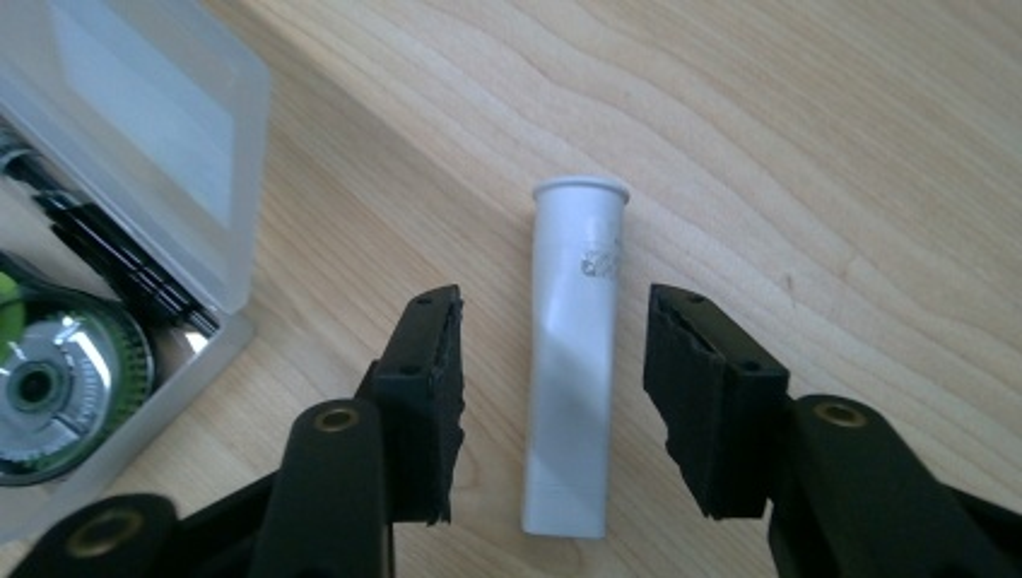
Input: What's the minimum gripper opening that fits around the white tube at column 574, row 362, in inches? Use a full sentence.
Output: The true width of the white tube at column 574, row 362 is 0.8 inches.
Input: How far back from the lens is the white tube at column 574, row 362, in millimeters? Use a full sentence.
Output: The distance from the camera to the white tube at column 574, row 362 is 130 millimeters.
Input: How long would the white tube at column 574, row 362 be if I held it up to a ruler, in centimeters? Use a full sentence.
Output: In the real world, the longest dimension of the white tube at column 574, row 362 is about 8.7 centimeters.
